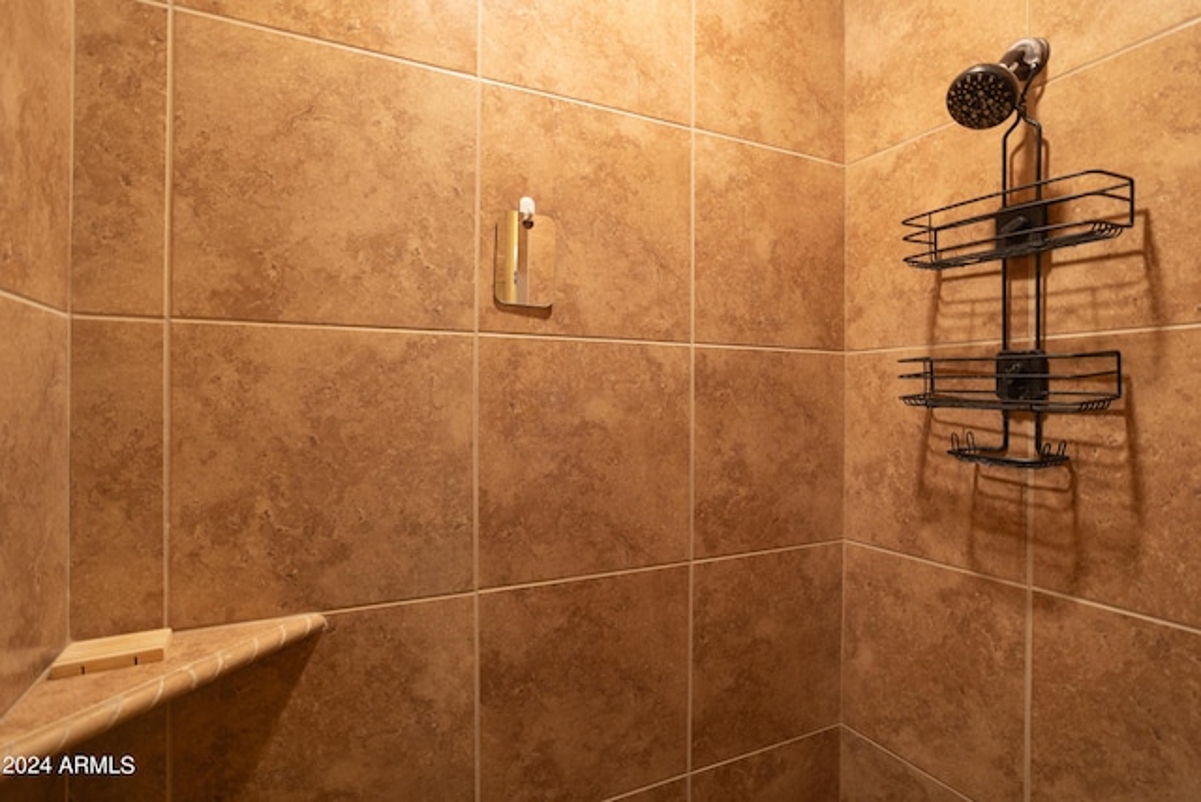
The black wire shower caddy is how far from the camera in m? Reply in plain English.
In camera coordinates, the black wire shower caddy has a depth of 1.011 m.
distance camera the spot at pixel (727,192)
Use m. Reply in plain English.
The camera is separated from the spot at pixel (727,192) by 1.182 m.
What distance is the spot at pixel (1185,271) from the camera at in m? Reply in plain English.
The spot at pixel (1185,271) is at a depth of 0.856 m.
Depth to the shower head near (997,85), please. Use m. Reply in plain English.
The image puts the shower head near (997,85) at a depth of 0.913 m.
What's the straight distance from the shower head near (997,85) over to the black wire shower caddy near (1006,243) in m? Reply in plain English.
The distance of the shower head near (997,85) from the black wire shower caddy near (1006,243) is about 0.225 m.
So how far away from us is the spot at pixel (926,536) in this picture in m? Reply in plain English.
The spot at pixel (926,536) has a depth from the camera of 1.163 m.
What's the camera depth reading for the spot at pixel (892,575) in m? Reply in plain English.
Measured from the camera, the spot at pixel (892,575) is 1.218 m away.
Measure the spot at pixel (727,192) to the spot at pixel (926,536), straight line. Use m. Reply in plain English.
The actual distance between the spot at pixel (727,192) and the spot at pixel (926,536) is close to 0.683 m.
